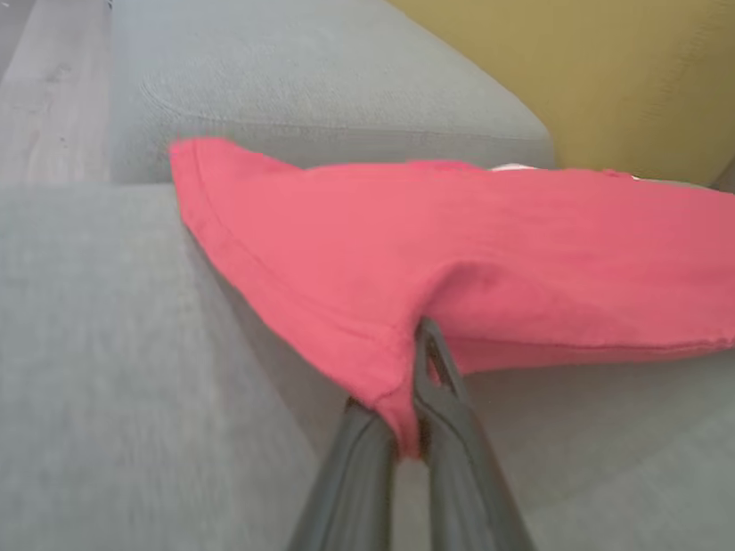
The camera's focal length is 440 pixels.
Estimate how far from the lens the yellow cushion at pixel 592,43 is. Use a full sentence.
The camera depth at the yellow cushion at pixel 592,43 is 0.616 meters.
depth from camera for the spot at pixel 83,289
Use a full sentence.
Relative to the camera, the spot at pixel 83,289 sits at a depth of 0.182 meters.
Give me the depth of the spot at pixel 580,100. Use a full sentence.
The distance between the camera and the spot at pixel 580,100 comes out to 0.641 meters.
